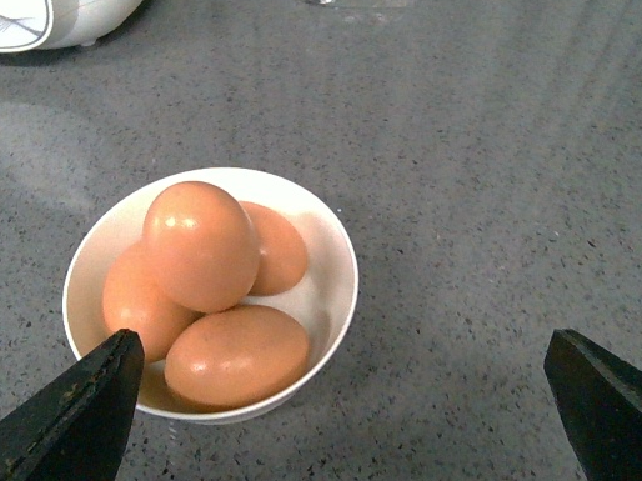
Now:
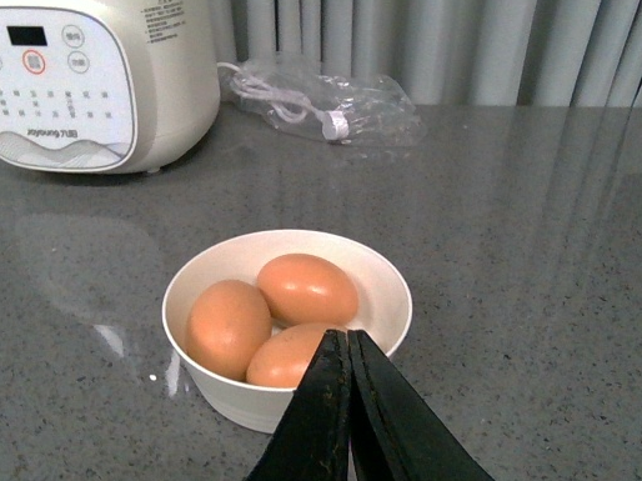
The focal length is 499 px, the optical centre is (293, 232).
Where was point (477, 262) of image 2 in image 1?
[457, 188]
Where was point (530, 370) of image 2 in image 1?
[490, 340]
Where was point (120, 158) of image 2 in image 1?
[37, 36]
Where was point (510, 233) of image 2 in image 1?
[502, 144]
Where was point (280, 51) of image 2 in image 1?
out of view
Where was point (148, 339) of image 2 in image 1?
hidden
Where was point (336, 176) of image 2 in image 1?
[308, 54]
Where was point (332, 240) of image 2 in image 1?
[277, 185]
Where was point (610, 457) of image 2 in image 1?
[554, 454]
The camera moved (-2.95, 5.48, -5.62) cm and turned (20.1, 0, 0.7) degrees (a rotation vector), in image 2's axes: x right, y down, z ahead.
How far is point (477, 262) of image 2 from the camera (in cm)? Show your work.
In image 1: (457, 188)
Lens distortion: small
With the camera's turn undone = (457, 188) rotated by (-20.1, 0, -0.7) degrees = (463, 364)
Shift in y = 364 − 262 = 102 px
Pixels from centre = 364 − 232 = 132 px
Depth = (focal length × move down − pixels from centre × move ahead) / shift = (499 × 5.48 − 132 × (-5.62)) / 102 = (2734.52 − (-741.84)) / 102 = 3476.36 / 102 = 34.1 cm
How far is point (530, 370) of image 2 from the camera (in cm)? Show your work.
In image 1: (490, 340)
Lens distortion: small
With the camera's turn undone = (490, 340) rotated by (-20.1, 0, -0.7) degrees = (523, 545)
Shift in y = 545 − 370 = 175 px
Pixels from centre = 545 − 232 = 313 px
Depth = (focal length × move down − pixels from centre × move ahead) / shift = (499 × 5.48 − 313 × (-5.62)) / 175 = (2734.52 − (-1759.06)) / 175 = 4493.58 / 175 = 25.7 cm
